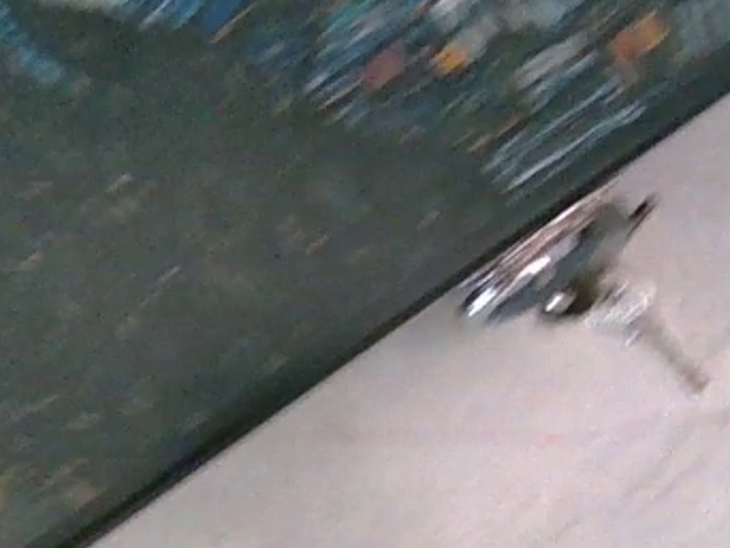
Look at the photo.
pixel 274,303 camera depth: 117 mm
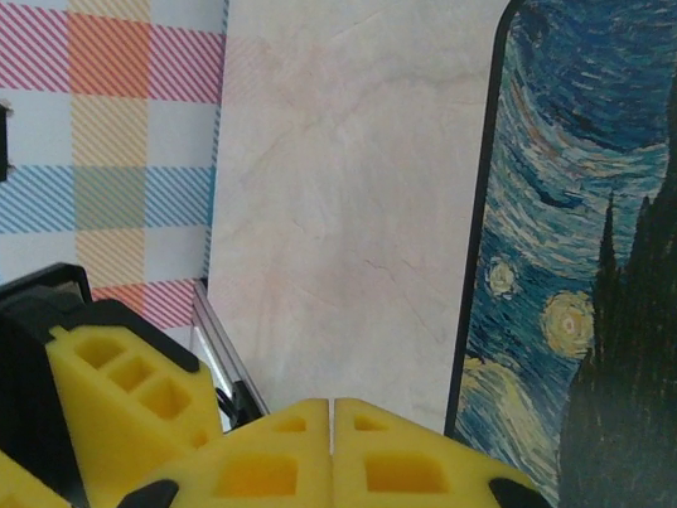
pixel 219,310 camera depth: 640 mm
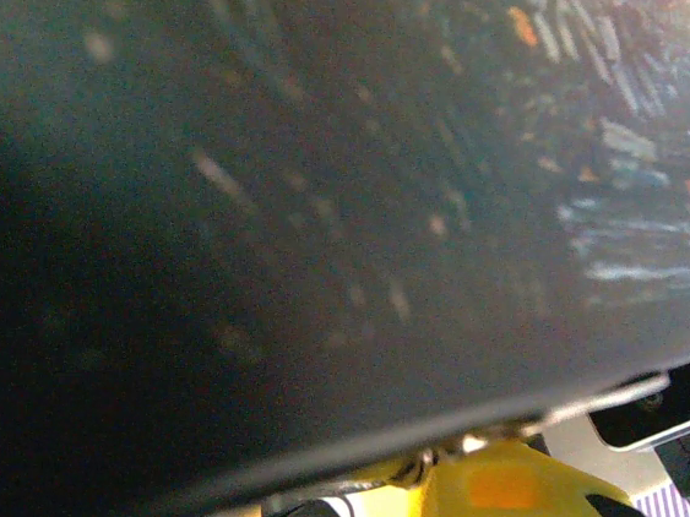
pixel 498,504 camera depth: 61 mm
